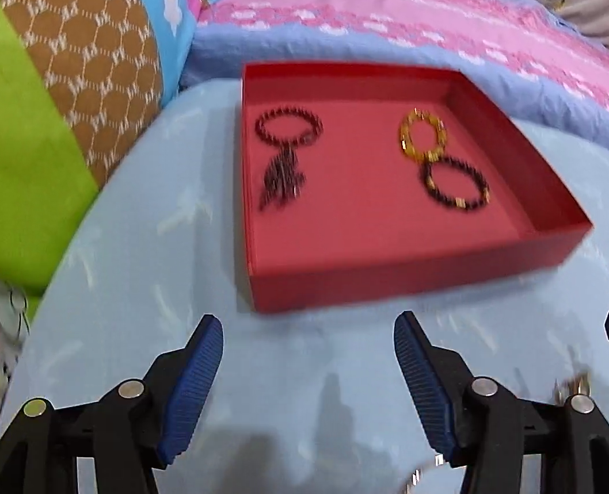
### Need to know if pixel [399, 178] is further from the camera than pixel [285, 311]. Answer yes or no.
yes

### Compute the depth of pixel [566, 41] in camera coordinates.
64.9 cm

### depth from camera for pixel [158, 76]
31.3 cm

